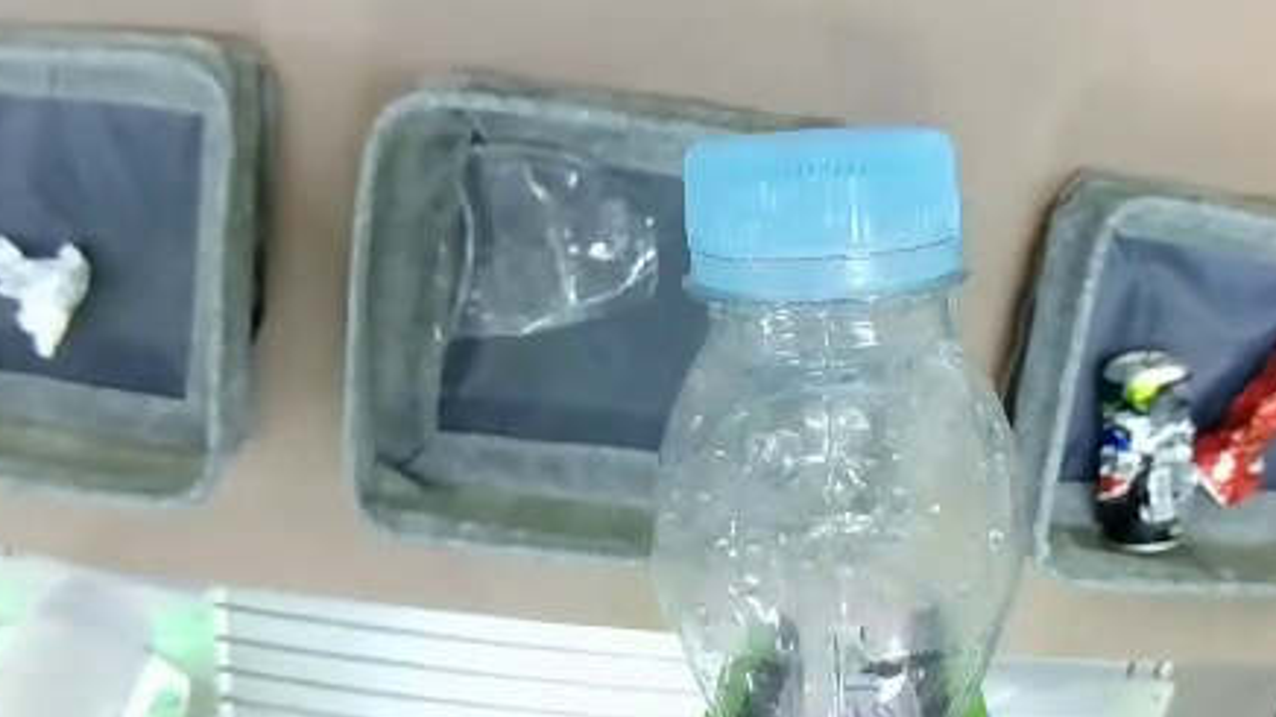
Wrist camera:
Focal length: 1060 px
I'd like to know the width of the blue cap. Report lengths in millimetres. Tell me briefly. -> Roughly 17 mm.
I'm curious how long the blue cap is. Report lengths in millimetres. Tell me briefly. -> around 28 mm
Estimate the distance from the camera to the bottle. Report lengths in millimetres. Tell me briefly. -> Roughly 102 mm from the viewpoint.
